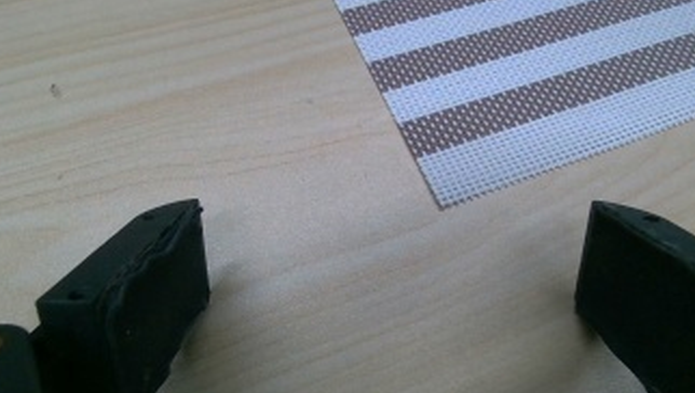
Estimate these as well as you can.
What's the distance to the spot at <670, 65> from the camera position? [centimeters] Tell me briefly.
From the lens, the spot at <670, 65> is about 13.2 cm away.
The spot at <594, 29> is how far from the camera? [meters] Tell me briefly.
The camera is separated from the spot at <594, 29> by 0.139 m.
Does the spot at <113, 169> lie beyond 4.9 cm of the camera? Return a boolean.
True
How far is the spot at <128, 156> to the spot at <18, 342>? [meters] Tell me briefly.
The Euclidean distance from the spot at <128, 156> to the spot at <18, 342> measures 0.071 m.
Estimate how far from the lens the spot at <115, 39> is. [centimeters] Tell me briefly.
The spot at <115, 39> appears at a camera distance of 13.8 cm.
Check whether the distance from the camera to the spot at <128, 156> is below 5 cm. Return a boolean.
False
